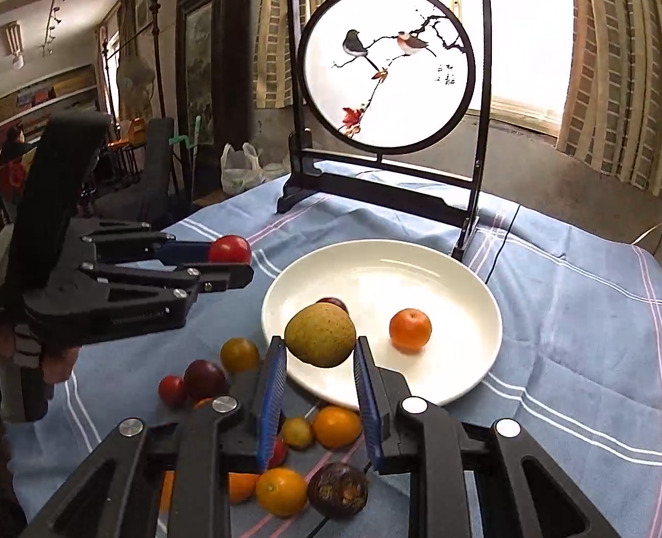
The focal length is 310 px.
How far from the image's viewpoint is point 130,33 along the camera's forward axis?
186.8cm

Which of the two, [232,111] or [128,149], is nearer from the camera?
[232,111]

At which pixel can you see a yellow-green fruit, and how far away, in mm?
[319,335], 114 mm

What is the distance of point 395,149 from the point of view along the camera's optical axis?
47.9 cm

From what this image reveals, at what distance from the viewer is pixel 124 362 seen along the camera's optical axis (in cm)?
28.5

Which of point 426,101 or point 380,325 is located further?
point 426,101

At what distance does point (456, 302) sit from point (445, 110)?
283 millimetres

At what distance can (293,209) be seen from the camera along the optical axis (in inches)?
23.71

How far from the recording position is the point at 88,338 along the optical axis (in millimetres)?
103

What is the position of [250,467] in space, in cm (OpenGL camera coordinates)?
(-1.9, -4.9, -6.5)

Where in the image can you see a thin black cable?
(502, 245)

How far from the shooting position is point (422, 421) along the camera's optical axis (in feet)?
0.24

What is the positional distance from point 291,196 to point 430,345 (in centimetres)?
40.8

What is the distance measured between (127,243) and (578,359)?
1.492 ft

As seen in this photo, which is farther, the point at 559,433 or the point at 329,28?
the point at 329,28

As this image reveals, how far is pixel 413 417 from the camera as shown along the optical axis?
74mm

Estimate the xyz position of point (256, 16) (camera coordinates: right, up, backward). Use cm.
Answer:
(-37.3, 131.6, -120.8)

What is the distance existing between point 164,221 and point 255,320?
1.84 metres

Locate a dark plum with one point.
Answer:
(341, 304)

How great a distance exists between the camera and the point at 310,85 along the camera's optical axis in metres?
0.48
